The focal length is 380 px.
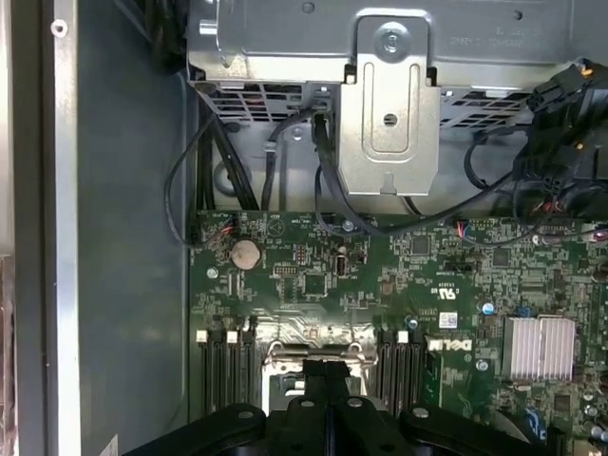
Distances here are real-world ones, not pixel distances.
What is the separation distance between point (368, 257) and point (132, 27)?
0.640ft

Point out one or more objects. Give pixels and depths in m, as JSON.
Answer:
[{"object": "motherboard", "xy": [381, 285], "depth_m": 0.271}]

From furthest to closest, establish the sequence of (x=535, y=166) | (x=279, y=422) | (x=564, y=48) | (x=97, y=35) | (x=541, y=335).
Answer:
1. (x=541, y=335)
2. (x=535, y=166)
3. (x=564, y=48)
4. (x=97, y=35)
5. (x=279, y=422)

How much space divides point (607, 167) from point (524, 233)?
0.085 metres

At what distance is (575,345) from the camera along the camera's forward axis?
0.274 m

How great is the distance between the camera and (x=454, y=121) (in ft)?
0.821

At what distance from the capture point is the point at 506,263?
271 mm

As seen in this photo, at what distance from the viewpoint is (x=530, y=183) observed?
0.282 m

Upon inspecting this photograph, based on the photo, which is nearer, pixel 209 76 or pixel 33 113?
pixel 33 113

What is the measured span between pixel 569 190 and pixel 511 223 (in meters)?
0.044

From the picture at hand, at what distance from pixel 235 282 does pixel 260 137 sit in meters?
0.109

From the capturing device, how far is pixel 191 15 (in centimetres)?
17.5

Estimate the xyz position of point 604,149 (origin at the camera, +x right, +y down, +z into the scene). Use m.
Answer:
(0.154, -0.043, 0.191)

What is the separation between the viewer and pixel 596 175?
0.629ft

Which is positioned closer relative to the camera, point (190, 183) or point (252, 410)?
point (252, 410)

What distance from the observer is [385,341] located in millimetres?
266

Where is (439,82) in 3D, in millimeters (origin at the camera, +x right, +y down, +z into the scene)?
(67, -74, 184)

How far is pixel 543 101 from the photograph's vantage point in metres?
0.173
